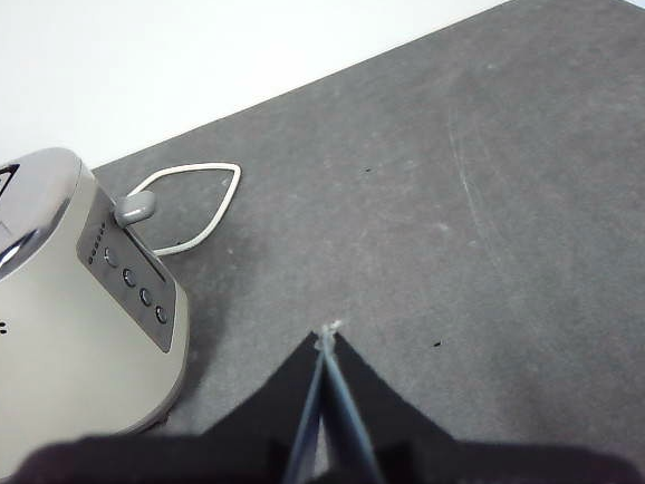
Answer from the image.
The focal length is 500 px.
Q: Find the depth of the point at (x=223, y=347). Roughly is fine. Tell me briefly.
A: Roughly 42 cm from the viewpoint.
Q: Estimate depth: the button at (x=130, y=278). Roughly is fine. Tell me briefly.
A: Approximately 35 cm.
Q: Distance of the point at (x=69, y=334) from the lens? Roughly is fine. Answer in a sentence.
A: That's 31 cm.
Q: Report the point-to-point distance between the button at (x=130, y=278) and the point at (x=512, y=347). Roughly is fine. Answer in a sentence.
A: The distance is about 27 cm.
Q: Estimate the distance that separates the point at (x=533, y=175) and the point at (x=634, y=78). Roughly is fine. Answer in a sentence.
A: It's about 17 cm.
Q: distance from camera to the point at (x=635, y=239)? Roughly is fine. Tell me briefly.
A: Depth: 36 cm.
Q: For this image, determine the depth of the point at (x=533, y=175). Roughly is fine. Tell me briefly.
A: Looks like 45 cm.
